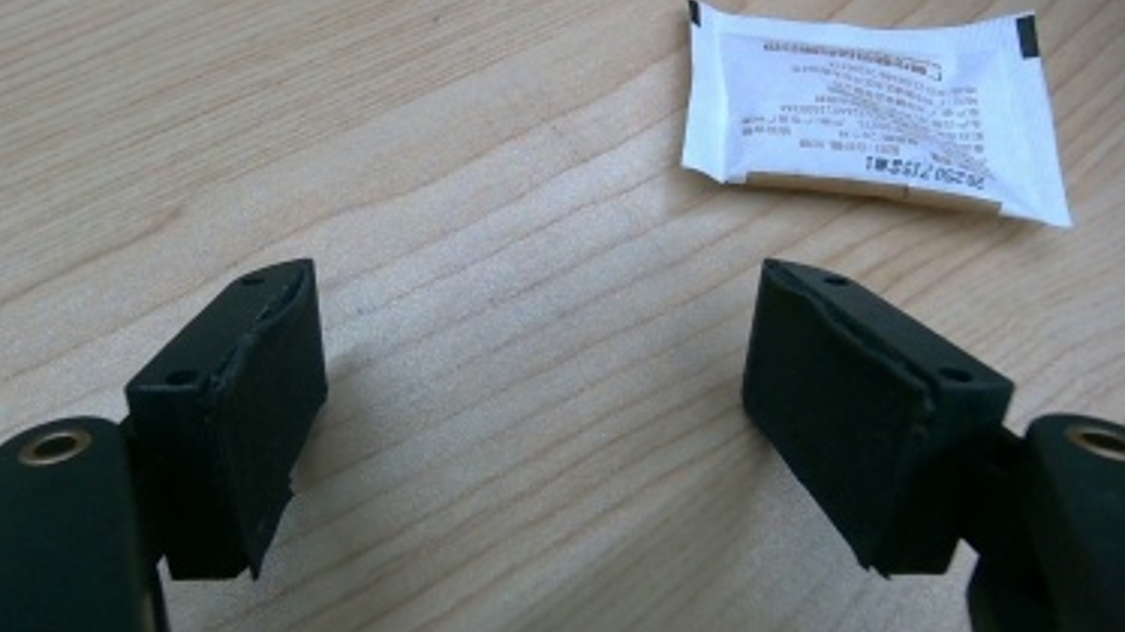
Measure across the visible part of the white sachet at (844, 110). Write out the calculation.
Physical size ≈ 6.6 cm
Endpoints: (691, 104), (1052, 120)
Size in pixels = sqrt((1052 - 691)^2 + (120 - 104)^2) = 361 px
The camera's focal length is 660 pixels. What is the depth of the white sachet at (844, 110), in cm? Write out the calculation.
Depth = focal length * physical size / size in pixels = 660 * 6.6 / 361 = 12.1 cm
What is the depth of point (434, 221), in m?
0.118
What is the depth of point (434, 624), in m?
0.090
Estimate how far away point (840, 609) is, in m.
0.091
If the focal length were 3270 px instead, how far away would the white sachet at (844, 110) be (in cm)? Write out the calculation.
Depth = focal length * physical size / size in pixels = 3270 * 6.6 / 361 = 59.8 cm
